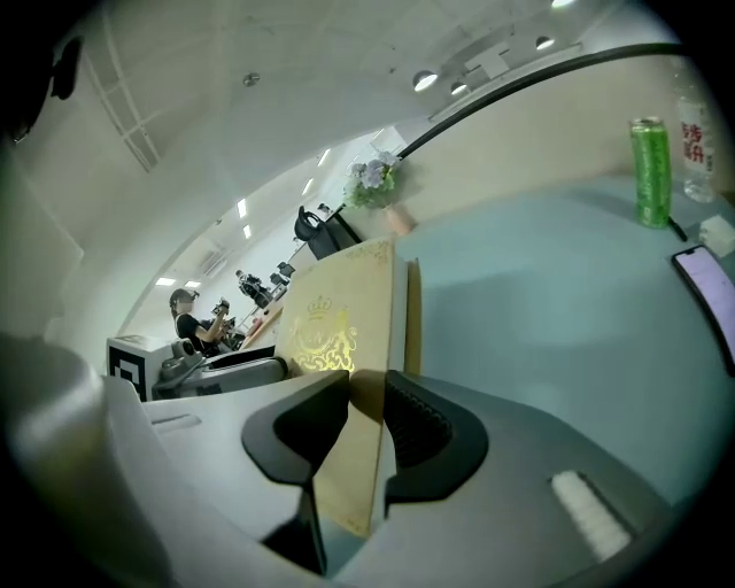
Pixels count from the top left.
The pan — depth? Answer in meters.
not found

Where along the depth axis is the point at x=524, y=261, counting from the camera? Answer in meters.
0.220

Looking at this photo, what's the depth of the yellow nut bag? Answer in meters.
can't see any yellow nut bag

